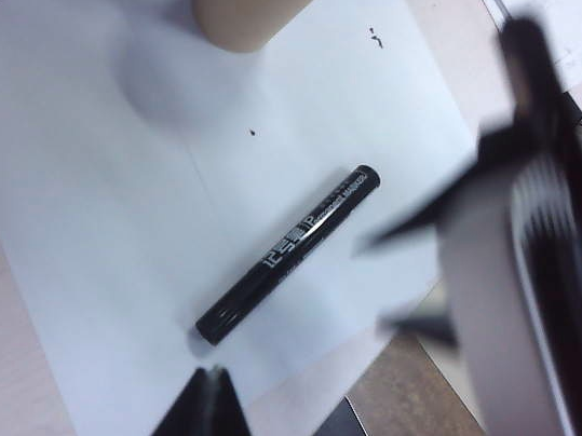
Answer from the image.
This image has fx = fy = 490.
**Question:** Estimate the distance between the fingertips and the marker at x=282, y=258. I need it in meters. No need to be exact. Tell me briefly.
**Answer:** The marker at x=282, y=258 lies roughly 0.16 meters from the fingertips.

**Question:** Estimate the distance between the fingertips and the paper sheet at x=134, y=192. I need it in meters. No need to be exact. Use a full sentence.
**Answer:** The paper sheet at x=134, y=192 lies roughly 0.17 meters from the fingertips.

